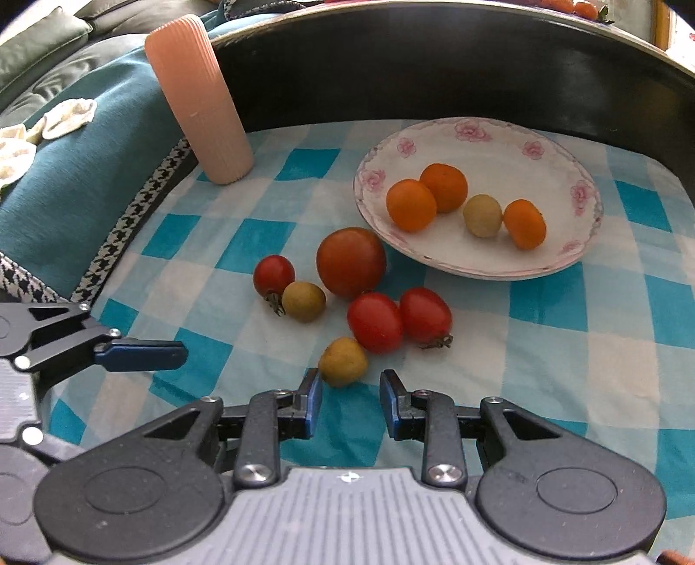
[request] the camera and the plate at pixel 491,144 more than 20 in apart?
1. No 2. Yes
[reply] 1
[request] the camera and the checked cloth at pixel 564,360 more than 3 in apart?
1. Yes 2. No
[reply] 1
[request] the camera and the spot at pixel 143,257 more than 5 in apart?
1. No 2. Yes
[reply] 2
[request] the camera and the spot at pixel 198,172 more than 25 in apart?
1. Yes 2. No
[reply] 2
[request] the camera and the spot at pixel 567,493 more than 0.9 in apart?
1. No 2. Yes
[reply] 2
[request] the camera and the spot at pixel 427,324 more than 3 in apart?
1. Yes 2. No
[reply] 1
